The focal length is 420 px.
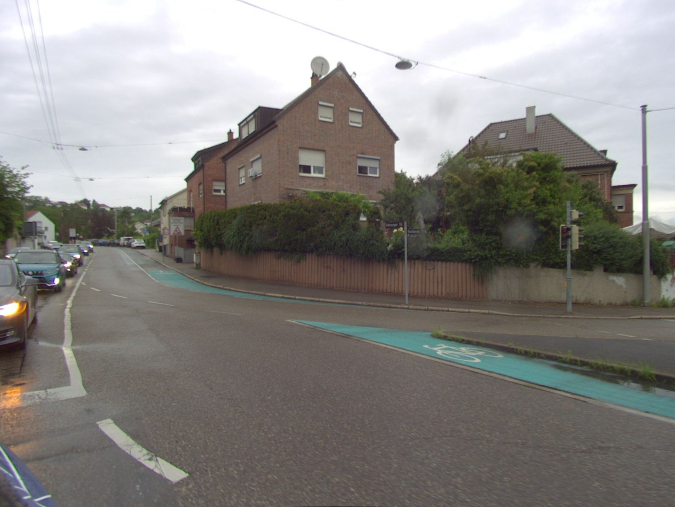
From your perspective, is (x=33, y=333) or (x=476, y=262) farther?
(x=476, y=262)

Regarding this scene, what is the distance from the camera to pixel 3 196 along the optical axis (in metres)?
47.1

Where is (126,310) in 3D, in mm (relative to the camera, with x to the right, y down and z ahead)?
(-6216, 1633, 12464)

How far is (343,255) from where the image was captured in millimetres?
19604

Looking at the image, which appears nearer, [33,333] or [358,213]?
[33,333]

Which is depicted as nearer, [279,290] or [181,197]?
[279,290]

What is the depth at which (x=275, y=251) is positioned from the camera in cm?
2146

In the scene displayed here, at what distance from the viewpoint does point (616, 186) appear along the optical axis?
105 ft

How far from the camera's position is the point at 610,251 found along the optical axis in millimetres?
18191

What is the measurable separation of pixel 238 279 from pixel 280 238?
14.9 feet

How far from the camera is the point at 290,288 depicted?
2075cm

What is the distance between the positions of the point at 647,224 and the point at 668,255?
307 cm

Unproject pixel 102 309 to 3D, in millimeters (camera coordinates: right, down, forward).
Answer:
(-6920, 1602, 12482)

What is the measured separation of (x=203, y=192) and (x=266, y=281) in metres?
19.6

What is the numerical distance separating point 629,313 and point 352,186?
53.8 ft

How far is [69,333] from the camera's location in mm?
8427

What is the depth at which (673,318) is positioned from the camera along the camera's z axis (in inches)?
588

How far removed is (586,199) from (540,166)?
548 cm

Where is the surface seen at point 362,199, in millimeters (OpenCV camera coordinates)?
(1439, -3011, 24146)

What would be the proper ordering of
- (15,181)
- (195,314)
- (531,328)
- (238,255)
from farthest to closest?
(15,181) > (238,255) > (195,314) > (531,328)

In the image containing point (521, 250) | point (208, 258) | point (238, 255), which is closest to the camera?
point (521, 250)

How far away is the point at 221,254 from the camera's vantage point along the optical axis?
2582 centimetres

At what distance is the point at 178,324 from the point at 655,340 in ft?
34.7
